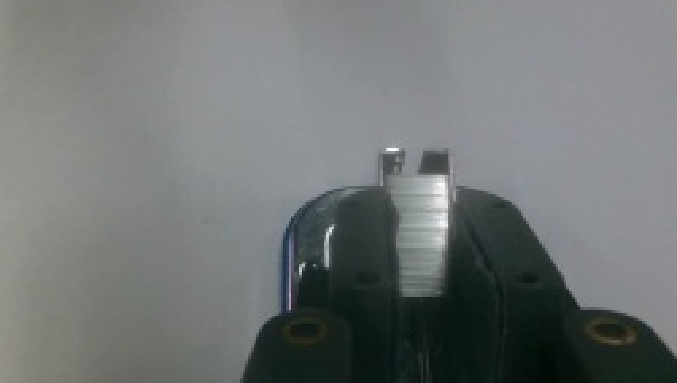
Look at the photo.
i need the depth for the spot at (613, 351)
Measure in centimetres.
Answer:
6.3 cm
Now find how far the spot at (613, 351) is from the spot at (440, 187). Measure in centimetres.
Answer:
3.9 cm
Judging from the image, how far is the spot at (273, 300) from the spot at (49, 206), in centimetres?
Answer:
6.4 cm
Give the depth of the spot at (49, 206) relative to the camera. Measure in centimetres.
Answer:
15.5 cm
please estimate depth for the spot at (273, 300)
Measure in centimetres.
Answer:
14.3 cm
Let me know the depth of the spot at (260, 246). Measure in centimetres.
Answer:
14.9 cm
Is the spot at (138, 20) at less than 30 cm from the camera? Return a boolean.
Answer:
true
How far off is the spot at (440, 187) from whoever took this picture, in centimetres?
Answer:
9.4 cm
